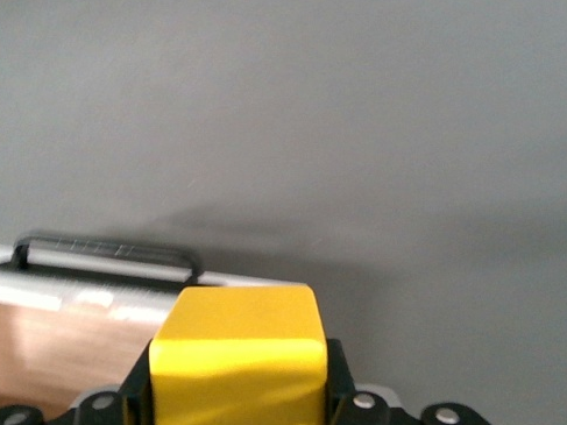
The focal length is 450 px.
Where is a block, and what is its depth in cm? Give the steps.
Pixel: (236, 353)
Endpoints: (153, 385), (324, 385)
Size in pixels = 324 − 153 = 171 px
Physical size ≈ 4.7 cm
Depth = focal length × physical size ÷ size in pixels = 450 × 4.7 ÷ 171 = 12.4 cm
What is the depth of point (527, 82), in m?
0.417
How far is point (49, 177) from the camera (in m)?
0.518
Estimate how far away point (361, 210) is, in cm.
47.3
